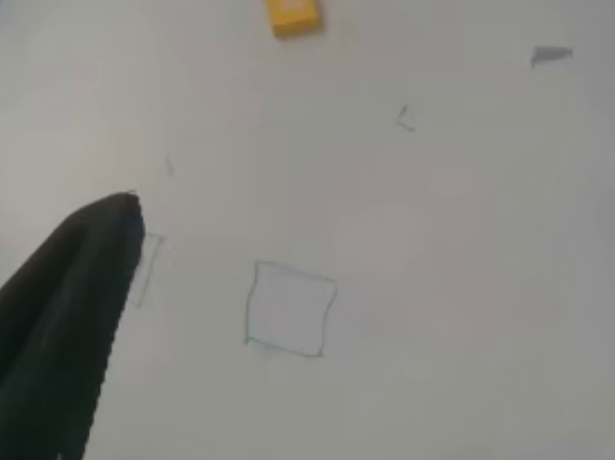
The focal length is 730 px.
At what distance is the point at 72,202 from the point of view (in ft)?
1.48

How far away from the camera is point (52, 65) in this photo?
0.47 m

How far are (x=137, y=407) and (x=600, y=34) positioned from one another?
14.71 inches

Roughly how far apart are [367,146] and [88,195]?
0.17 metres

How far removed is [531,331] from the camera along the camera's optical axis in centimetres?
42.8

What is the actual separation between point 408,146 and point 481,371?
0.15m

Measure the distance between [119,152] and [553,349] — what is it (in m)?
0.29

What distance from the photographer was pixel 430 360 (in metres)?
0.43

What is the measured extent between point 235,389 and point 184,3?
248mm

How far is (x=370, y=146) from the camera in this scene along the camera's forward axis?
0.46m

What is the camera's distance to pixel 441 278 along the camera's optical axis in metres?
0.44

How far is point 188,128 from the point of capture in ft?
1.51

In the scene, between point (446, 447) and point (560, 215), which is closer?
point (446, 447)

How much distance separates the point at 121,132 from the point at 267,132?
0.294 feet

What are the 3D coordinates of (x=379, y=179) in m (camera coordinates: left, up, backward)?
(-0.045, 0.031, -0.451)

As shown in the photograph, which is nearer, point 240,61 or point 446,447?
point 446,447

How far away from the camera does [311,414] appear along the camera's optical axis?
0.42 meters

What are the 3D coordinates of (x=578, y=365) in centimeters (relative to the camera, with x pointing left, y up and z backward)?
(-16.3, -8.1, -42.3)

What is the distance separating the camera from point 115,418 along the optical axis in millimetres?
423

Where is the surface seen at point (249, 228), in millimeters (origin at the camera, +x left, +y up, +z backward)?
(34, 0, -446)

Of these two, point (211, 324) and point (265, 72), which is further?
point (265, 72)
